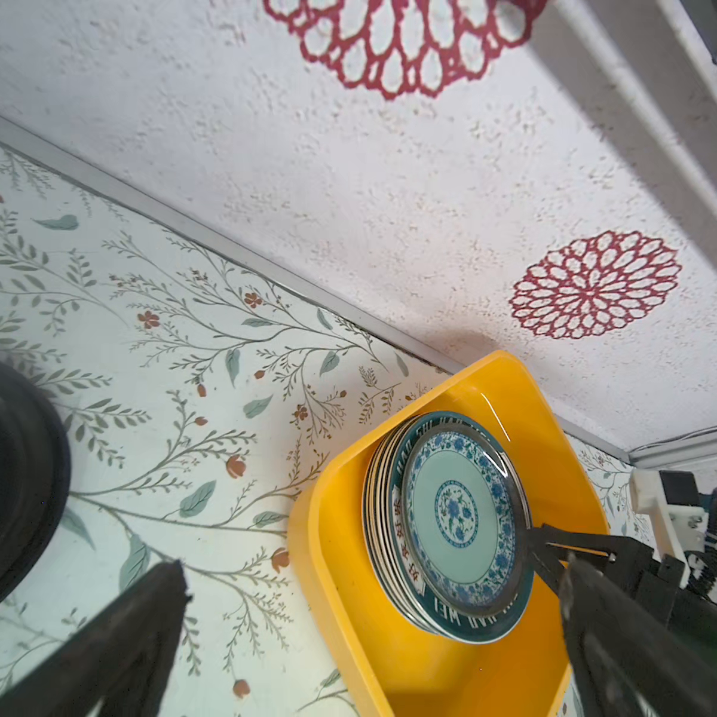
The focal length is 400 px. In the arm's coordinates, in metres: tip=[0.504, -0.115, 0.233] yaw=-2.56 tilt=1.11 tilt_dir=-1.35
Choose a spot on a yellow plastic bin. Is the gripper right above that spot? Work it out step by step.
Yellow plastic bin: at (411, 673)
Spot straight below the gripper: (161, 601)
Gap right in the picture ≈ 0.204 m
Gap up in the picture ≈ -0.049 m
Picture right, in the arm's axes = (cos(yaw), sin(yaw)) = (cos(-2.56), sin(-2.56)) = (-0.836, -0.549)
Picture up, in the arm's axes = (-sin(yaw), cos(yaw)) = (0.549, -0.836)
Move = gap right × picture right + gap up × picture up = 0.204 × (-0.836, -0.549) + (-0.049) × (0.549, -0.836) = (-0.197, -0.071) m
New position = tip + move = (0.504, -0.115) + (-0.197, -0.071) = (0.307, -0.186) m
Distance to move = √((-0.197)² + (-0.071)²) = 0.209 m
Lined up (within 0.02 m)? 0.209 ≥ 0.02, so no
